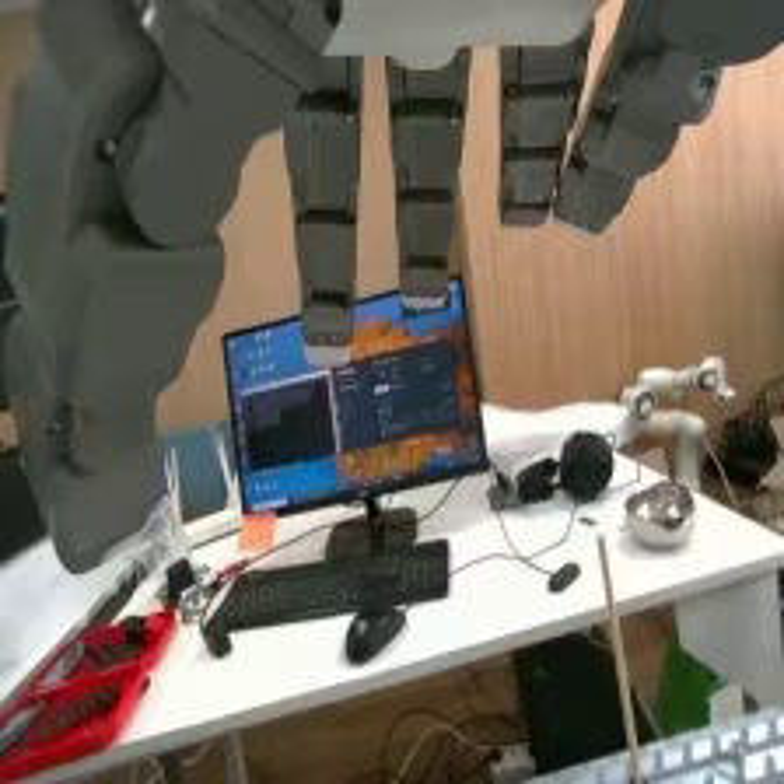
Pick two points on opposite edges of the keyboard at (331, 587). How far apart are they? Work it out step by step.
Actual span ≈ 42.8 cm
Endpoints: (223, 605), (447, 568)
Span in pixels = √((447 − 223)² + (605 − 568)²) = 227 px
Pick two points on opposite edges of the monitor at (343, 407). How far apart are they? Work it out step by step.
Actual span ≈ 53.9 cm
Endpoints: (234, 424), (476, 387)
Span in pixels = √((476 − 234)² + (424 − 387)²) = 245 px
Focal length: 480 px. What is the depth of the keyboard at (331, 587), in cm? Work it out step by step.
Depth = focal length × actual span / span in pixels = 480 × 42.8 / 227 = 90.5 cm
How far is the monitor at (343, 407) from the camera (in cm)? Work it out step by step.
Depth = focal length × actual span / span in pixels = 480 × 53.9 / 245 = 105.6 cm
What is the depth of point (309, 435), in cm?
106.0
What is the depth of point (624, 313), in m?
2.592
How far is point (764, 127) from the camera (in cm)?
279.1
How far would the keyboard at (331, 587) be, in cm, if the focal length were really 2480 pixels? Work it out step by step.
Depth = focal length × actual span / span in pixels = 2480 × 42.8 / 227 = 467.6 cm
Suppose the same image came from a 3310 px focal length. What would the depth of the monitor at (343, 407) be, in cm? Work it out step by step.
Depth = focal length × actual span / span in pixels = 3310 × 53.9 / 245 = 728.2 cm
